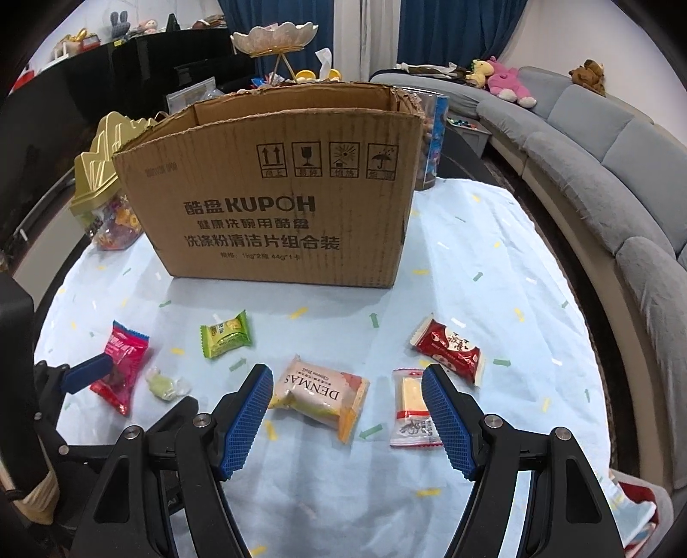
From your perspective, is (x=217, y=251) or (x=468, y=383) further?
(x=217, y=251)

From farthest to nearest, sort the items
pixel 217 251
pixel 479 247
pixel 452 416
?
pixel 479 247, pixel 217 251, pixel 452 416

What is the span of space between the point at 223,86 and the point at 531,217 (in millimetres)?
2141

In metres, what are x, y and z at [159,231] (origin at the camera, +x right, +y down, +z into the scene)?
(-0.165, -0.056, 0.185)

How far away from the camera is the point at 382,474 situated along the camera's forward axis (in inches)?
5.50

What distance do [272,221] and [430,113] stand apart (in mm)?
242

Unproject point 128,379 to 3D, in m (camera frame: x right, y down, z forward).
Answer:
(-0.191, 0.073, 0.163)

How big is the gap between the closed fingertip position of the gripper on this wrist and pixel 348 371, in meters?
0.060

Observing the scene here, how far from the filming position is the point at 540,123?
3.068 ft

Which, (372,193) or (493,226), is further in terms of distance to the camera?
(493,226)

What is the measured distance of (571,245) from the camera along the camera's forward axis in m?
0.693

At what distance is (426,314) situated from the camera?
21.6 cm

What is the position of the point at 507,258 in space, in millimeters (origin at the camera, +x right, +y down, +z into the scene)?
(180, -42, 258)

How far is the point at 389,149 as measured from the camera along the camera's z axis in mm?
129

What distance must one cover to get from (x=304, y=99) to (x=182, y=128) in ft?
0.450

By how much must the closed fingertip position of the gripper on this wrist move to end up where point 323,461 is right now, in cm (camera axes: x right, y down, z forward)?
(-1.7, 7.0, 1.7)

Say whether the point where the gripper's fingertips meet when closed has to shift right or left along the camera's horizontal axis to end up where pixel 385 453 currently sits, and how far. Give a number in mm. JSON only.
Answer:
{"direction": "right", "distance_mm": 24}

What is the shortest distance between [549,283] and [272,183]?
29.2cm

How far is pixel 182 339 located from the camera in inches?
7.80

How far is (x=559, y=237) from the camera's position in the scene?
35.55 inches

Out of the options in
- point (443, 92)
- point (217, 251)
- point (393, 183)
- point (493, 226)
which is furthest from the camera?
point (443, 92)

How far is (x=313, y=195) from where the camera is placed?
0.514 ft

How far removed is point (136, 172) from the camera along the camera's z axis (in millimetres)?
135

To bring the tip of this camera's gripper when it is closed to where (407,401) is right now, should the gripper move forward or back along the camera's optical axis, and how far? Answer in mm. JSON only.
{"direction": "forward", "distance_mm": 35}

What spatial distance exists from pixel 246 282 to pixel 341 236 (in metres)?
0.109

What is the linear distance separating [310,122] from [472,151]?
0.523m

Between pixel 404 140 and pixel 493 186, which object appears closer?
pixel 404 140
